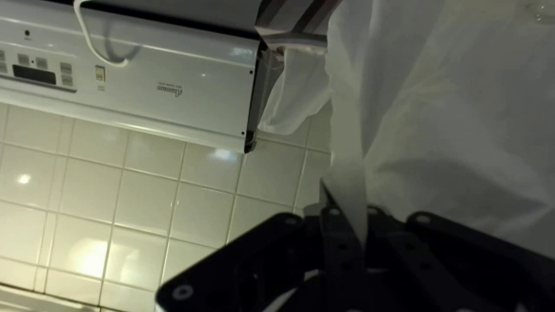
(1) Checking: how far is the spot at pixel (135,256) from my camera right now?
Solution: 24.4 inches
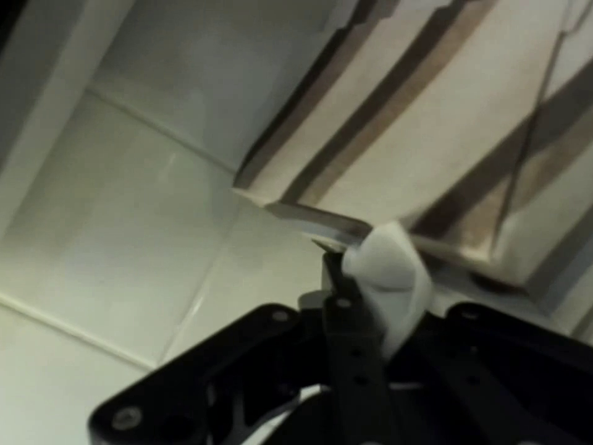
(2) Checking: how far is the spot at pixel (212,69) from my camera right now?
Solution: 9.0 inches
